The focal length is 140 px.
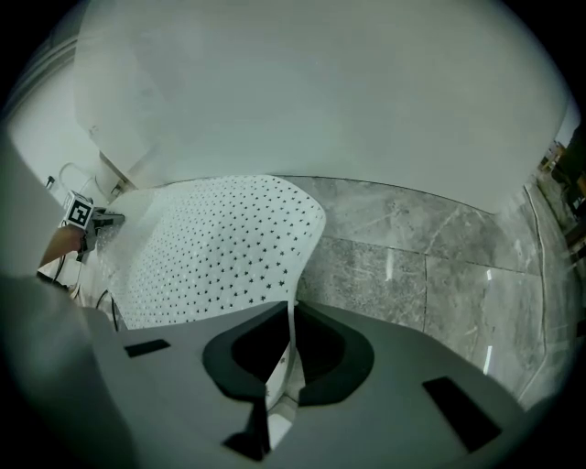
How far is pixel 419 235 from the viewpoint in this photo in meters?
0.139

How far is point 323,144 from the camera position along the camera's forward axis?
0.586 feet
